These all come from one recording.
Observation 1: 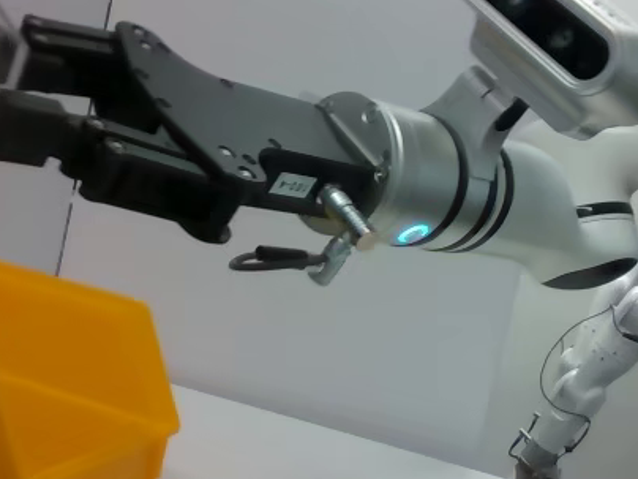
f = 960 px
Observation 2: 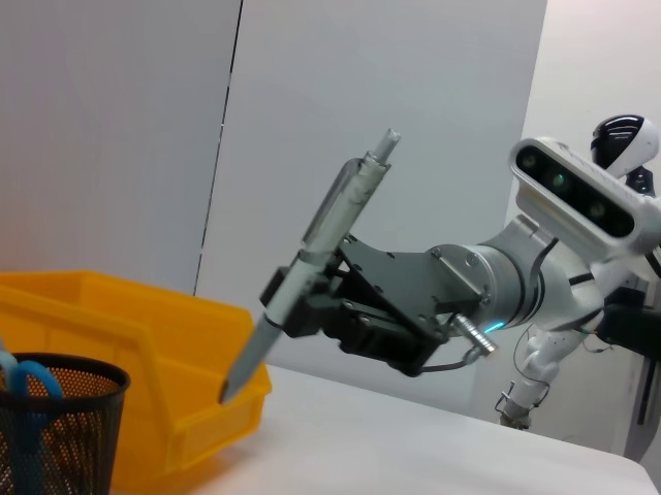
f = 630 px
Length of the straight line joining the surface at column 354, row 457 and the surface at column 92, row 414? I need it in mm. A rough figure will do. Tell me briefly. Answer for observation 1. They're about 270 millimeters apart.
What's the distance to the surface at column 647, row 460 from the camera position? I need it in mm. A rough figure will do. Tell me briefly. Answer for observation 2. Estimated at 1910 millimeters.
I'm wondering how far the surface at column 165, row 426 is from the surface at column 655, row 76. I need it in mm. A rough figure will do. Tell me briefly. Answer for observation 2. It's about 2470 millimeters.
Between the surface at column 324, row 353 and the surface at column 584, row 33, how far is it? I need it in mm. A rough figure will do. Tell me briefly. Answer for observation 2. roughly 2077 millimeters
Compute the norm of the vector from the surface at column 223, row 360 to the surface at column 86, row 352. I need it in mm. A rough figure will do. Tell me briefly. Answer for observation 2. Around 133 millimeters, point to point.
